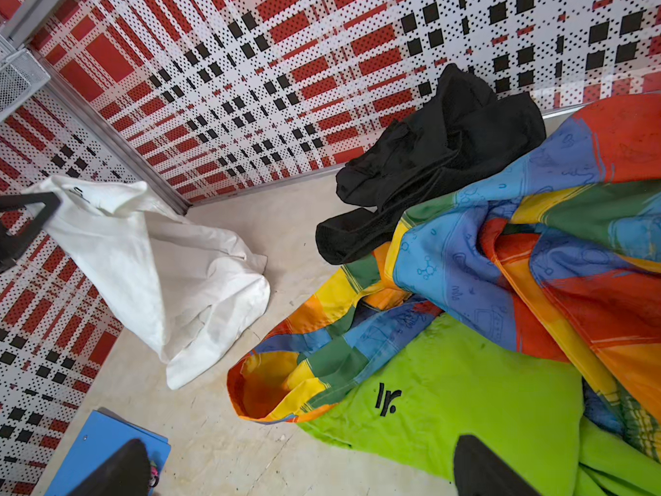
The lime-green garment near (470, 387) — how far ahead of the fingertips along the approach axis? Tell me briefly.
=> Estimated 0.145m.
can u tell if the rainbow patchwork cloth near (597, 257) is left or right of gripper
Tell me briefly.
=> Right, that's it.
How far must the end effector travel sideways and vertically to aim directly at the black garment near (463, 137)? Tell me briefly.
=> The move is 0.209m to the right and 0.042m up.
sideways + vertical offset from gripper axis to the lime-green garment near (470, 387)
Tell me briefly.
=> Move 0.144m to the right and 0.120m down.
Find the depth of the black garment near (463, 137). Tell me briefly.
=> Looks like 0.421m.
